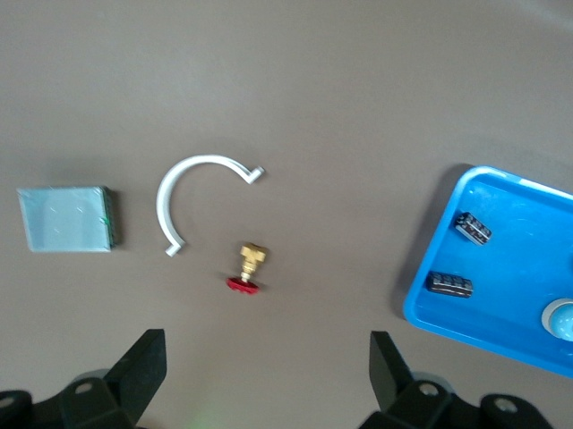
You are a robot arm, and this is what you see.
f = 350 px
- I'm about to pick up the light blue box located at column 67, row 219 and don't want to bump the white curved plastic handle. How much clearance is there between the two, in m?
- approx. 0.070 meters
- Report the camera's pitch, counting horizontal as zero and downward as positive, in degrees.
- approx. 79°
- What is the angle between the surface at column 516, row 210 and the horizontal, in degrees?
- approx. 0°
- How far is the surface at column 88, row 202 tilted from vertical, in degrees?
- approx. 89°
